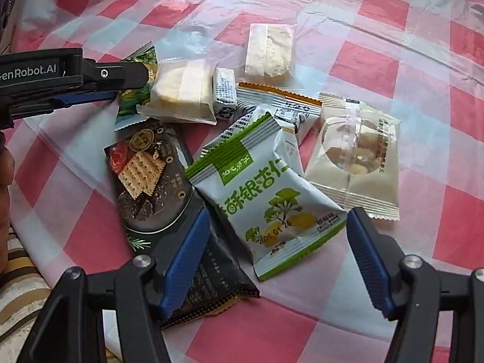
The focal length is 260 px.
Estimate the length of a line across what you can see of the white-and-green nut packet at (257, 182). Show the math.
True span: about 7.5 cm
Opposite edges: (227, 139), (307, 253)
Span in the image = sqrt((307 - 227)^2 + (253 - 139)^2) = 139 px
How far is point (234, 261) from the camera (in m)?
0.118
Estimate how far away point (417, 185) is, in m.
0.156
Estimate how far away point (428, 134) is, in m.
0.177
